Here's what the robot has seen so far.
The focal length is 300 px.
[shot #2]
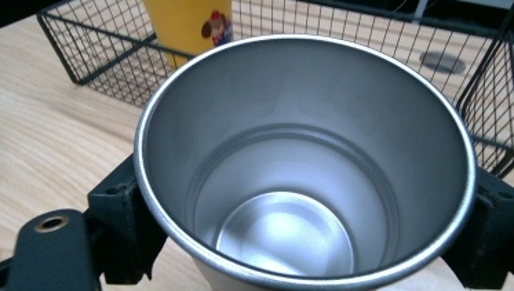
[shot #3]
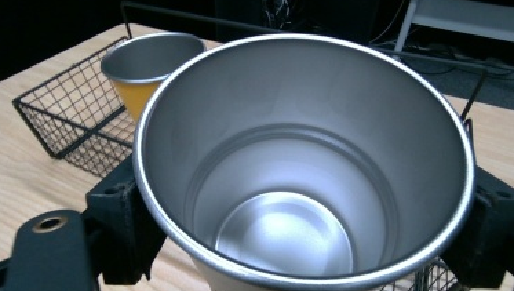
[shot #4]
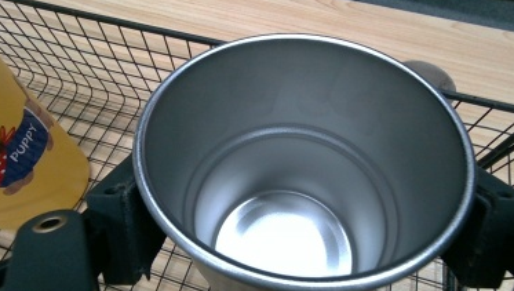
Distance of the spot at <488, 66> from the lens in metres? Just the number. 0.230
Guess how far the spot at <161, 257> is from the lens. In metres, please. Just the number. 0.167
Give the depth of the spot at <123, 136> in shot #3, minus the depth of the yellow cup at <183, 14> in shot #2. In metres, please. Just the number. 0.115
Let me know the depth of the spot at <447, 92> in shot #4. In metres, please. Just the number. 0.126
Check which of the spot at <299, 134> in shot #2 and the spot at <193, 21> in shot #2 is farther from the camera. spot at <193, 21> in shot #2
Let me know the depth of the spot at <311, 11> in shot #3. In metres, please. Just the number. 1.845
